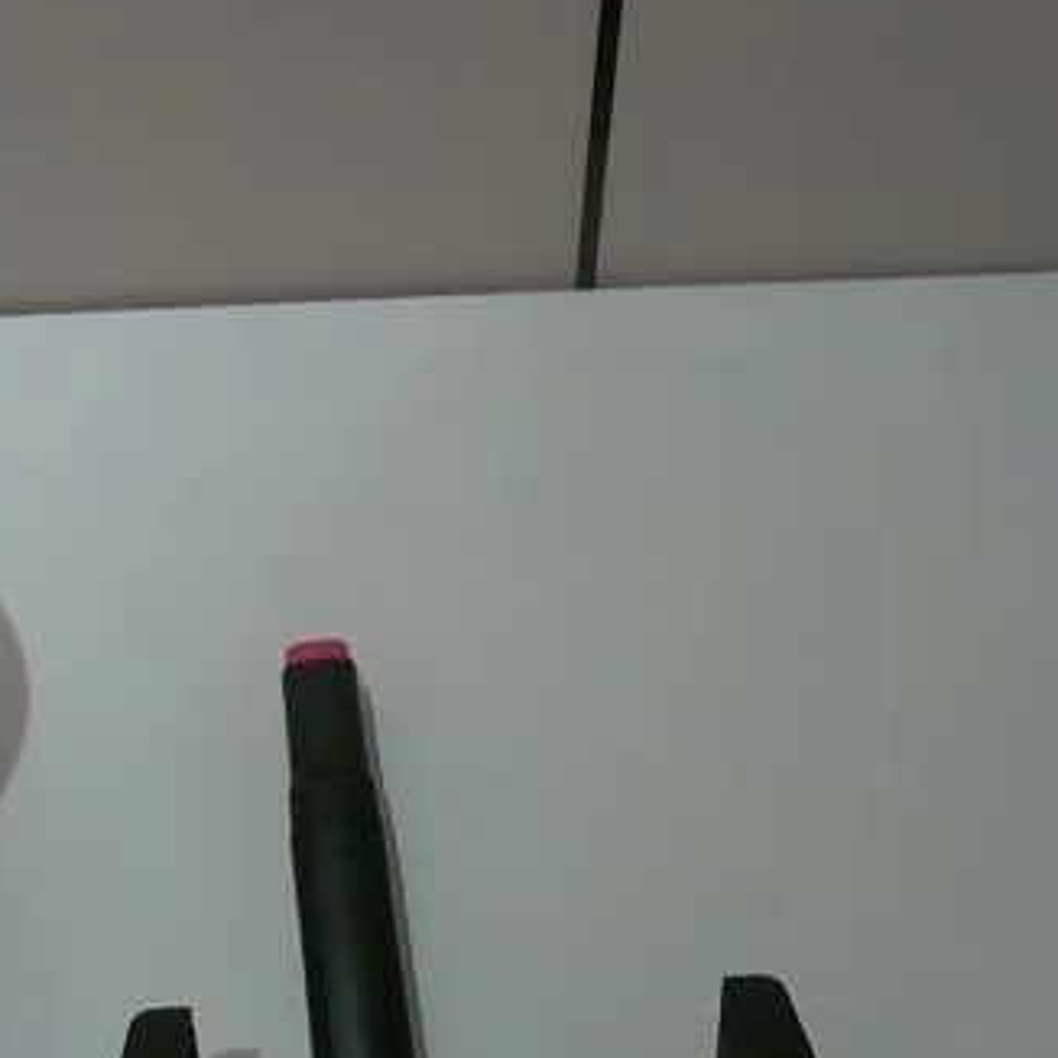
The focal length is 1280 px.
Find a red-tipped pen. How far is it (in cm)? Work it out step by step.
Position in the image: (345, 920)
Opposite edges: (307, 977), (404, 968)
Span in the image = √((404 - 307)² + (977 - 968)²) = 97 px
Physical span ≈ 1.4 cm
Distance from the camera = focal length · physical span / span in the image = 1280 · 1.4 / 97 = 18.5 cm
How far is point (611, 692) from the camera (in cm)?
22.7
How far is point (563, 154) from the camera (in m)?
0.261
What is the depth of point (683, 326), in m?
0.273
